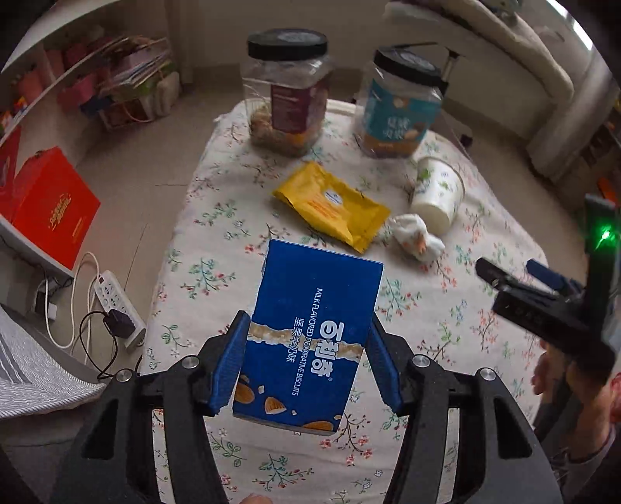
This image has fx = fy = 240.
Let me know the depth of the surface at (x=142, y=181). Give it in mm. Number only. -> 624
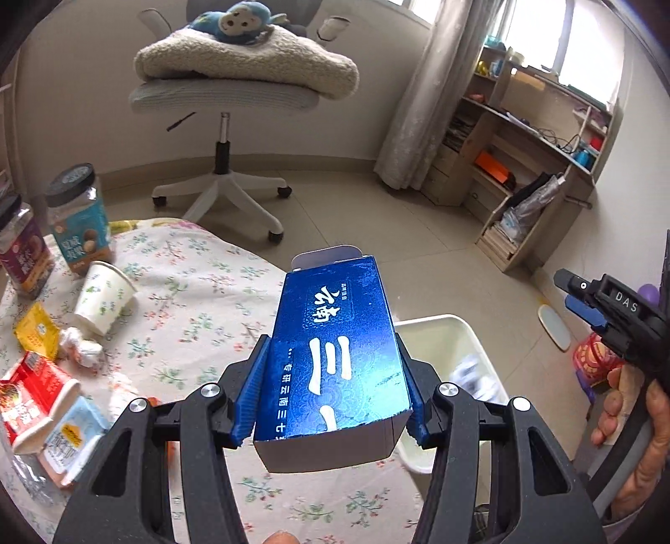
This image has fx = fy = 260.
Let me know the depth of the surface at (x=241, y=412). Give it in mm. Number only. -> 71
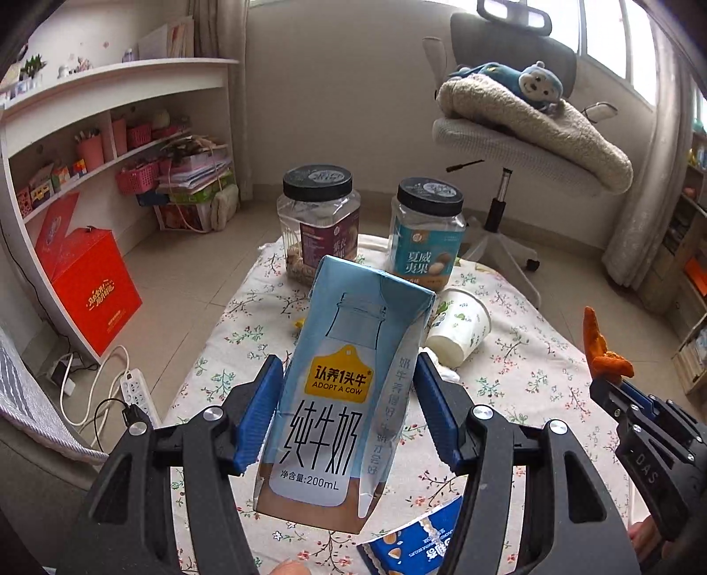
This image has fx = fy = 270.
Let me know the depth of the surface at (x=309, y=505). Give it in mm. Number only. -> 83
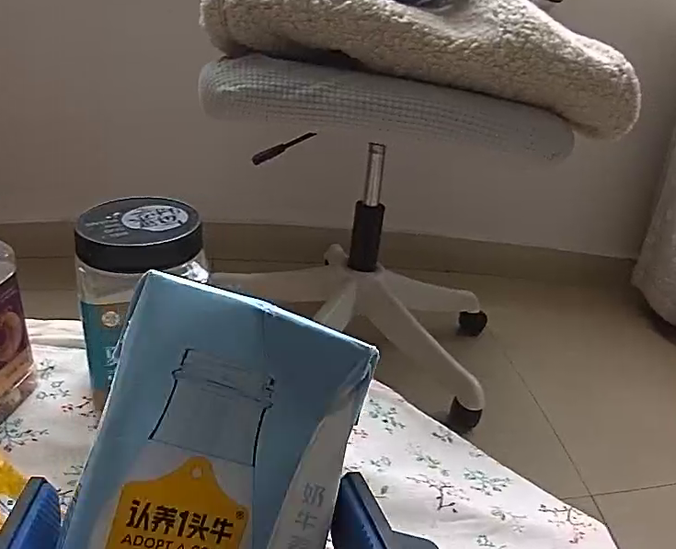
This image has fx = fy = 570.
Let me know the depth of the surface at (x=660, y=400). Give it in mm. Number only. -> 1083
